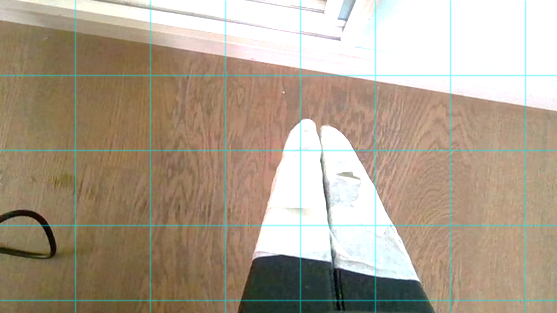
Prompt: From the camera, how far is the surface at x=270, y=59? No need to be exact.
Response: 25 inches.

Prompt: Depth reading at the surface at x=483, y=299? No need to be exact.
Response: 24 inches.

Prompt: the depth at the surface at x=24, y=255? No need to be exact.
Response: 23 inches.

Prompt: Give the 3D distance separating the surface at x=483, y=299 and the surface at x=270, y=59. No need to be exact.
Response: 21 inches.

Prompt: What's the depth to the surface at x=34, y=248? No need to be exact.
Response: 23 inches.

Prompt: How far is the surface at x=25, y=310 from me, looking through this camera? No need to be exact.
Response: 23 inches.

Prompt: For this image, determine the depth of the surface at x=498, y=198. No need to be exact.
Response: 25 inches.

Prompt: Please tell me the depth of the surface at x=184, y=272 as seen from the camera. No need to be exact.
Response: 23 inches.

